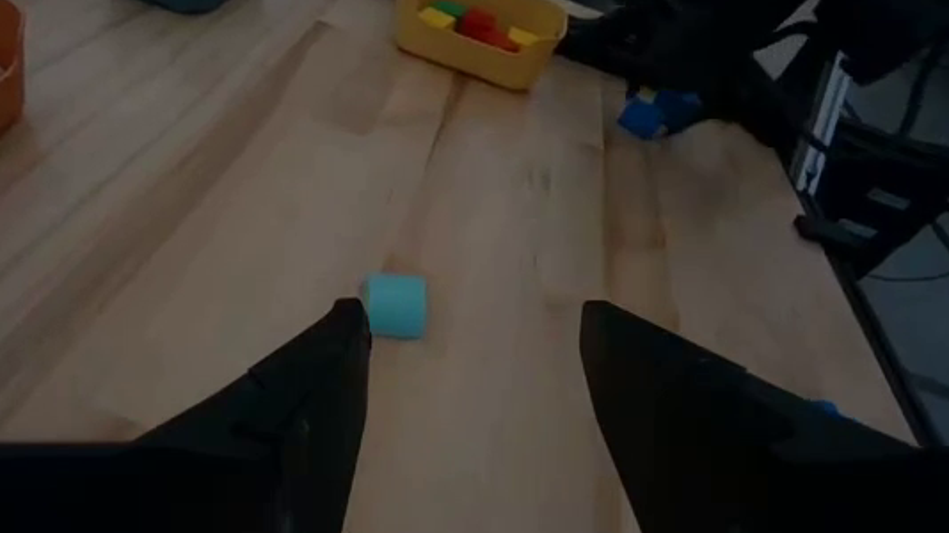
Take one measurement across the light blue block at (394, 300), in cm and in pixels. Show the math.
Real size ~ 3.2 cm
Endpoints: (390, 338), (397, 274)
Apparent size = sqrt((397 - 390)**2 + (338 - 274)**2) = 64 px
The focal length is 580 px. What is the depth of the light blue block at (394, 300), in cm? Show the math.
Depth = focal length * real size / apparent size = 580 * 3.2 / 64 = 29.0 cm
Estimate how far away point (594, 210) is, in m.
0.423
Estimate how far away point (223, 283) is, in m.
0.288
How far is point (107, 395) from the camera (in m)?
0.233
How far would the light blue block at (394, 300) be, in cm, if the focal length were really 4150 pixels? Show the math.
Depth = focal length * real size / apparent size = 4150 * 3.2 / 64 = 207.5 cm
